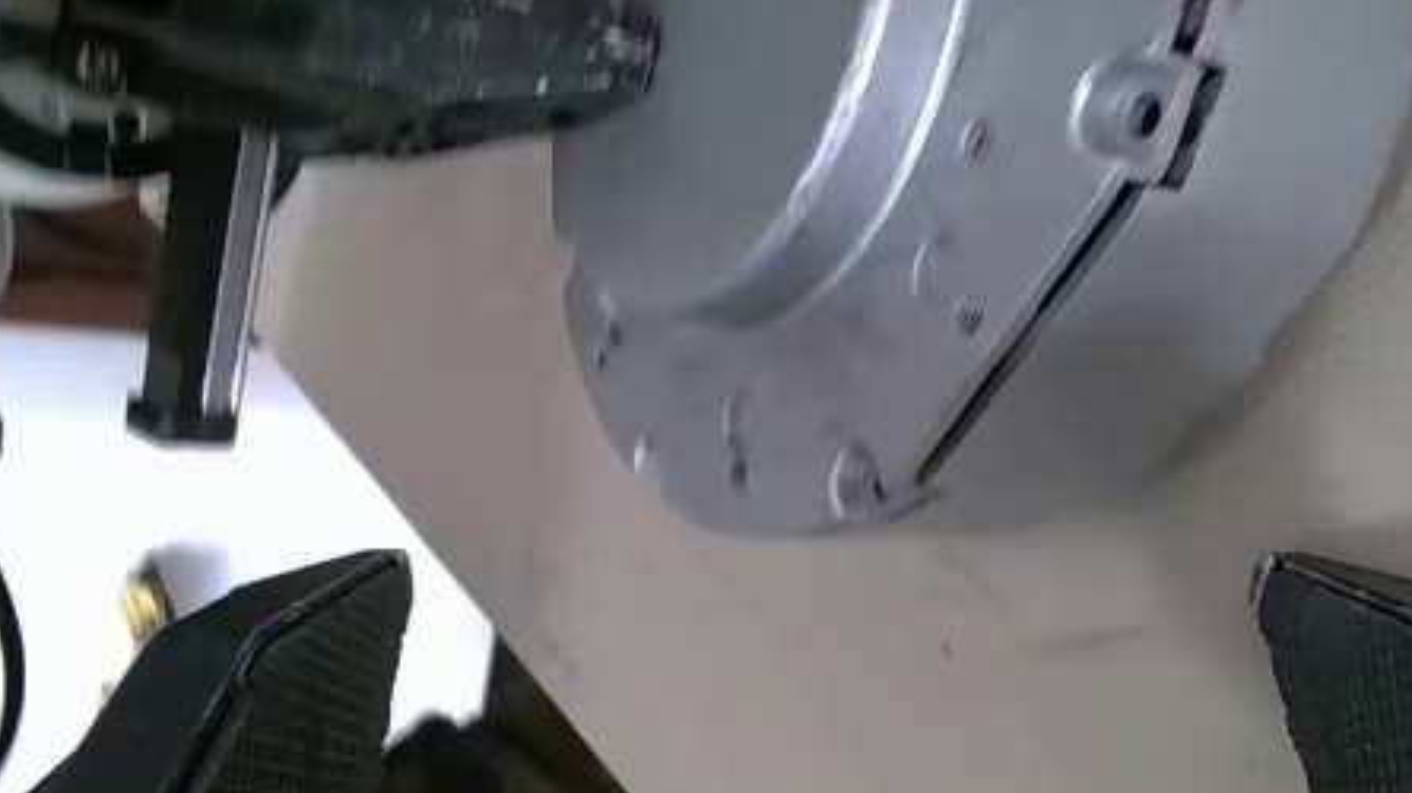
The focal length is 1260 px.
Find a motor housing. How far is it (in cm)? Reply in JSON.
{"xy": [1245, 191], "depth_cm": 9.3}
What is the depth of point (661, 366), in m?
0.134
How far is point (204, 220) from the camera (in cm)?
16.7
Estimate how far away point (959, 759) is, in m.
0.141
